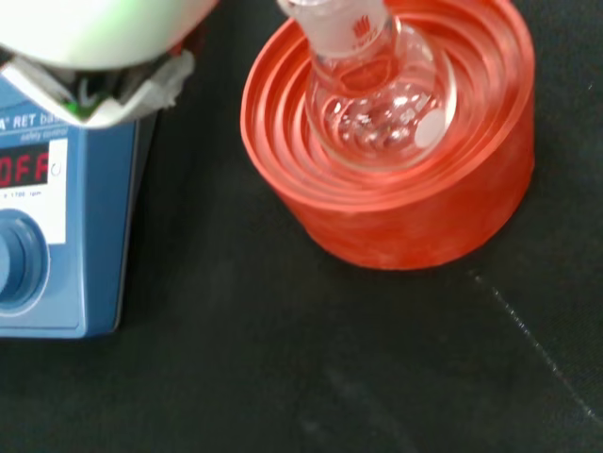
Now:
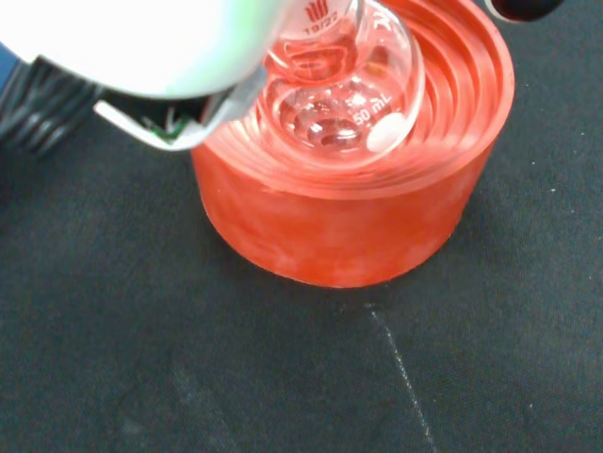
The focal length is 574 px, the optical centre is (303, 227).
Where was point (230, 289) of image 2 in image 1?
[350, 293]
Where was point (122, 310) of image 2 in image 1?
[272, 336]
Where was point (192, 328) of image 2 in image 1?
[330, 335]
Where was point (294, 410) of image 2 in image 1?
[433, 378]
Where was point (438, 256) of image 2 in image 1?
[523, 207]
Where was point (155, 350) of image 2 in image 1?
[308, 360]
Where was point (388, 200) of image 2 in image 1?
[448, 189]
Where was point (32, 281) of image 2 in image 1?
[201, 333]
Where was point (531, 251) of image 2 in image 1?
out of view
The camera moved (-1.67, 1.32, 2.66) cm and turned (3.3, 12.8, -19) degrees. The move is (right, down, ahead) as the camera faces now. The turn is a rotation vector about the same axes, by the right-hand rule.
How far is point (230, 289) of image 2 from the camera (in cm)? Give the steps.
In image 1: (350, 293)
Lens distortion: small
With the camera's turn undone = (350, 293) rotated by (-3.3, -12.8, 19) degrees = (193, 318)
Disparity in x = 193 − 230 = -37 px
Pixels from centre = 193 − 303 = -110 px
Depth = (focal length × move right − pixels from centre × move ahead) ÷ disparity = (574 × (-1.67) − (-110) × 2.66) ÷ (-37) = (-958.58 − (-292.6)) ÷ (-37) = -665.98 ÷ (-37) = 18.0 cm
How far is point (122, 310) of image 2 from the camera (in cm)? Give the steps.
In image 1: (272, 336)
Lens distortion: small
With the camera's turn undone = (272, 336) rotated by (-3.3, -12.8, 19) degrees = (99, 337)
Disparity in y = 337 − 310 = 27 px
Pixels from centre = 337 − 227 = 110 px
Depth = (focal length × move down − pixels from centre × move ahead) ÷ disparity = (574 × 1.32 − 110 × 2.66) ÷ 27 = (757.68 − 292.6) ÷ 27 = 465.08 ÷ 27 = 17.2 cm
